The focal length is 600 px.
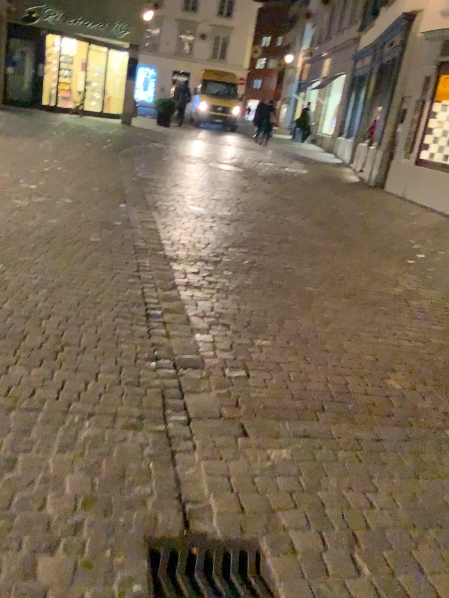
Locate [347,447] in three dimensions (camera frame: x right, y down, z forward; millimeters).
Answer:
(535, 645, 2635)

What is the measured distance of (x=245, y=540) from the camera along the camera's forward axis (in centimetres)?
199

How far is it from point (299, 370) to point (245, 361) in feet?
0.99

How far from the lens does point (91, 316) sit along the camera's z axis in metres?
3.57

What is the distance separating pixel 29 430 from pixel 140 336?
1.18 m

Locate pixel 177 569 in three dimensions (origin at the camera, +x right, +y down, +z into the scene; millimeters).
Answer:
(-145, 826, 1836)

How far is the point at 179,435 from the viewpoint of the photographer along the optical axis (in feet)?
8.25

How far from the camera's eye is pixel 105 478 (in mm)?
2141

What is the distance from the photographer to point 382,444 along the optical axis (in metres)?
2.71

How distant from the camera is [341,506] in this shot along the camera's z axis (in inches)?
87.6

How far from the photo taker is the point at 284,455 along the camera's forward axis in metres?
2.49

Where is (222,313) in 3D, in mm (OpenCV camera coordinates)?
(-13, 98, 4022)

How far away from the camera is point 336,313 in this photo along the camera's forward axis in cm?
441

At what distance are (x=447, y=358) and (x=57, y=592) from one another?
296cm

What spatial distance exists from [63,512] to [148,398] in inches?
34.9

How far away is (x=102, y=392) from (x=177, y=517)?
2.83 ft

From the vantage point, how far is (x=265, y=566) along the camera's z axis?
6.22 feet
